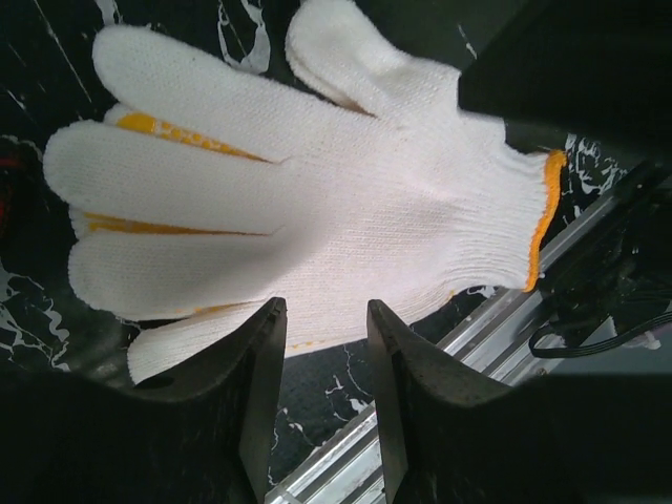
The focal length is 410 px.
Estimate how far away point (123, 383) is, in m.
0.173
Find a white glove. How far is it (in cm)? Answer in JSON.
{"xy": [393, 196], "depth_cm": 19.1}
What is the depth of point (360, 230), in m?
0.185
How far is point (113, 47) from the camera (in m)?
0.131
